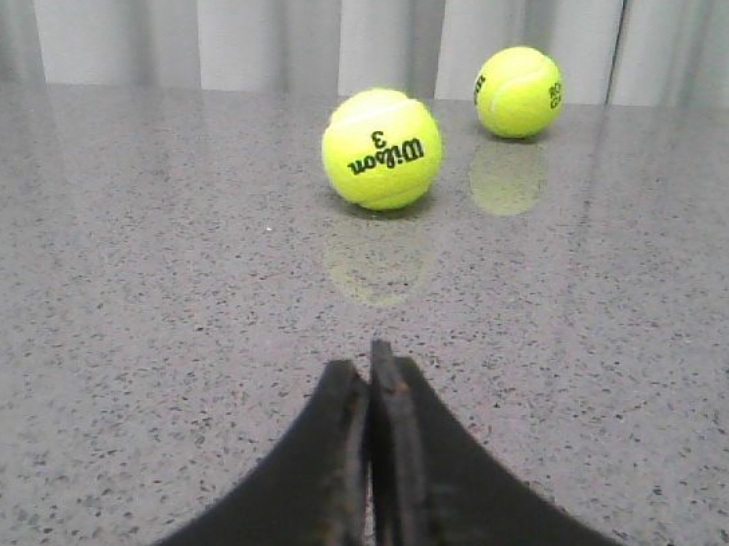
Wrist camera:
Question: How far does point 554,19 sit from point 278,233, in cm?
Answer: 39.2 centimeters

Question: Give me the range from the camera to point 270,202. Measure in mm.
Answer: 388 millimeters

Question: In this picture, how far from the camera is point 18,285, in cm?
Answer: 29.9 centimeters

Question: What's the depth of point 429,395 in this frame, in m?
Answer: 0.103 meters

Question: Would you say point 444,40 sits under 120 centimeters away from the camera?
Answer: yes

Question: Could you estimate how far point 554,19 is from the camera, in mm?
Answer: 597 millimeters

